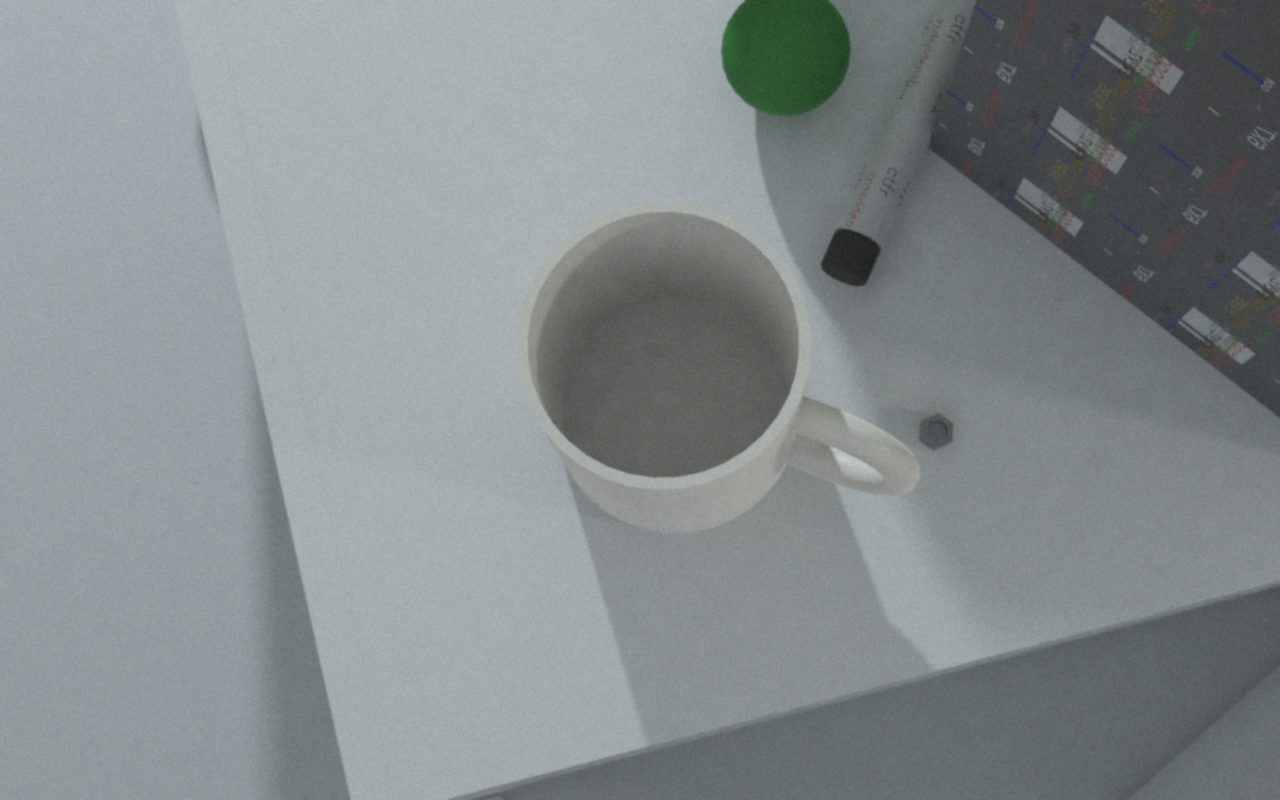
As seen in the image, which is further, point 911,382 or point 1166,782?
point 1166,782

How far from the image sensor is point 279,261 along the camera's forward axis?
581 mm

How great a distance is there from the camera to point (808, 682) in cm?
54.8

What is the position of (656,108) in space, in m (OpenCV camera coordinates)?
(0.005, -0.093, 0.584)

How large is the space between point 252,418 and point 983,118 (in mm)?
453

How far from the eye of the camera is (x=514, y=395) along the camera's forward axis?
1.867ft

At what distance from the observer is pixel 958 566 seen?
0.552 meters

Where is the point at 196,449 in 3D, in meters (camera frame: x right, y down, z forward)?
(-0.210, 0.023, 0.865)

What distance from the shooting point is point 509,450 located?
22.29 inches

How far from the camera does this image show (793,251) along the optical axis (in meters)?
0.573

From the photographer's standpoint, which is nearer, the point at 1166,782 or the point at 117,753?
the point at 1166,782

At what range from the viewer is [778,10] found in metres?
0.546

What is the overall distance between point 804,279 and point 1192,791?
29.7 cm

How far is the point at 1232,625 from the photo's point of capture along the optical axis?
825 mm

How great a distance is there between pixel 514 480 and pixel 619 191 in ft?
0.320

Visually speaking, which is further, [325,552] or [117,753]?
[117,753]

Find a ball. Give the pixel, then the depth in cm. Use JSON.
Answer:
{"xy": [785, 54], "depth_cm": 54.5}

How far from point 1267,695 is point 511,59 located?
1.415 feet
